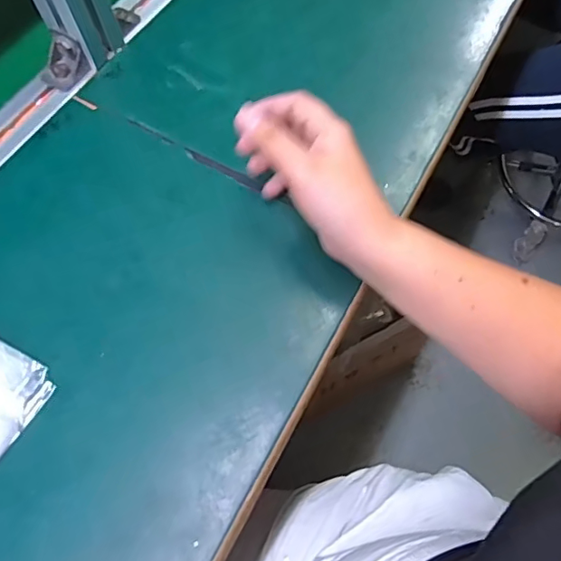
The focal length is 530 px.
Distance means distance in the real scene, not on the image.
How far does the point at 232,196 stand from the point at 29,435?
0.689ft

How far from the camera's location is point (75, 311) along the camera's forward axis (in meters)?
0.38

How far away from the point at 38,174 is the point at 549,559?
0.42m

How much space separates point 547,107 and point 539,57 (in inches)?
3.76

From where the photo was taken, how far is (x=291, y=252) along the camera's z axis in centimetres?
39.8

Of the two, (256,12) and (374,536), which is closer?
(374,536)

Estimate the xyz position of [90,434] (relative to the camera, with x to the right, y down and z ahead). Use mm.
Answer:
(-118, 96, 357)

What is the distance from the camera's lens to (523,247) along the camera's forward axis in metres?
1.14

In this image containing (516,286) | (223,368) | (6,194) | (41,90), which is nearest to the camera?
(516,286)

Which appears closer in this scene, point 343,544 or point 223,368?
point 223,368

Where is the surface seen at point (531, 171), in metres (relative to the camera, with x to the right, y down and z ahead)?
(0.597, -0.260, 1.182)

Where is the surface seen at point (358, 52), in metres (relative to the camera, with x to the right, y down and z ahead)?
(0.076, -0.221, 0.489)

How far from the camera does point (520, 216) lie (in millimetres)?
1190

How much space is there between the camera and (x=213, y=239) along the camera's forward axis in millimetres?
406

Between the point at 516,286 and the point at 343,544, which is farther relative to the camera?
the point at 343,544

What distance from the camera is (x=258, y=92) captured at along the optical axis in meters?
0.46

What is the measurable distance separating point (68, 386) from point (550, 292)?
1.043 feet

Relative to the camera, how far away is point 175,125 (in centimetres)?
44.6

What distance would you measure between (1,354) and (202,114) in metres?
0.24

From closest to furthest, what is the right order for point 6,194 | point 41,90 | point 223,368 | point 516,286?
point 516,286 → point 223,368 → point 6,194 → point 41,90

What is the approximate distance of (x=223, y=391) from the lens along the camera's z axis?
36.4 cm

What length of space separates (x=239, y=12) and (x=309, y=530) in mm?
468

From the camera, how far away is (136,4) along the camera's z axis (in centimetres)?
51.1
